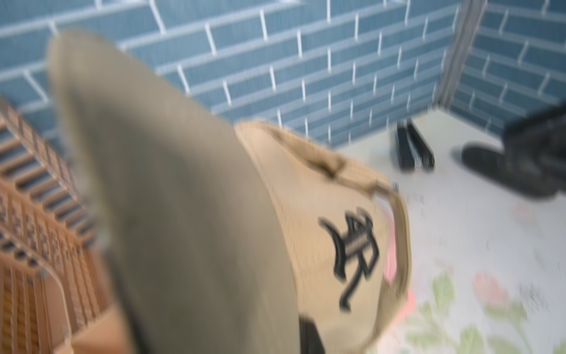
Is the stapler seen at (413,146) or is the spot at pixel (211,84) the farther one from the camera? stapler seen at (413,146)
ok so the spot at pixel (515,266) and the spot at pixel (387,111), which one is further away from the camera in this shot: spot at pixel (387,111)
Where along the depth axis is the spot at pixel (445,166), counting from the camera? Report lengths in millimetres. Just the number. 495
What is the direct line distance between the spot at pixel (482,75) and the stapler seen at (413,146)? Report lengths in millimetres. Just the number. 244
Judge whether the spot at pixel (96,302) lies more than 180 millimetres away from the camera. Yes.
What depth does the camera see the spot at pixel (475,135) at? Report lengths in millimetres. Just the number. 541
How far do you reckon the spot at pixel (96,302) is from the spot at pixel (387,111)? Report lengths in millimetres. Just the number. 723
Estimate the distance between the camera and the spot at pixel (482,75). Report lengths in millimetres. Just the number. 550
